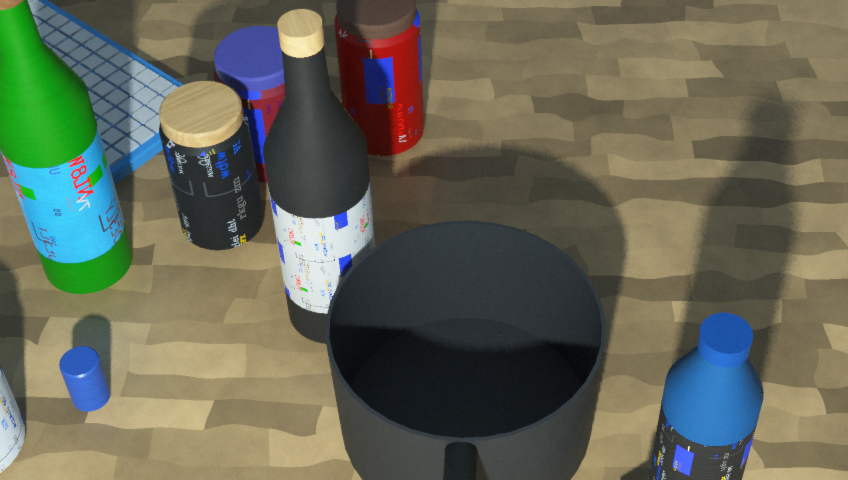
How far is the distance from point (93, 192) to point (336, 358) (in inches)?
9.58

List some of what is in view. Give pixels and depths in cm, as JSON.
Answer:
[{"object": "bottle", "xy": [315, 178], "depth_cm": 97.3}]

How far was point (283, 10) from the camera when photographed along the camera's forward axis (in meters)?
1.402

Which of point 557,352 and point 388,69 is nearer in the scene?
point 557,352

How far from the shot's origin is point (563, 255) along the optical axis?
101.7cm

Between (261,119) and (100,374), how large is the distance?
262mm

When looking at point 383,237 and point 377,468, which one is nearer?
point 377,468

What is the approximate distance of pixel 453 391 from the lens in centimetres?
107.3

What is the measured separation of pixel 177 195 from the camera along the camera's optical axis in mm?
1145

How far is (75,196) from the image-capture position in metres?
1.075

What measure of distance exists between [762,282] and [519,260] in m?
0.227

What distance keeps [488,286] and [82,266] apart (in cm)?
33.6

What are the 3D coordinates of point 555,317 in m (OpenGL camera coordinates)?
(0.103, -0.061, -1.071)

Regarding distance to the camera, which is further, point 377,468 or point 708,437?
point 377,468

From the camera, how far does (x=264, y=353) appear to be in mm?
1109

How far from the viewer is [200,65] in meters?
1.348

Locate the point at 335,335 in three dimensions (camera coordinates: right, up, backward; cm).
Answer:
(-6.5, -7.0, -100.7)

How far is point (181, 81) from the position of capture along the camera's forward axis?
52.49 inches
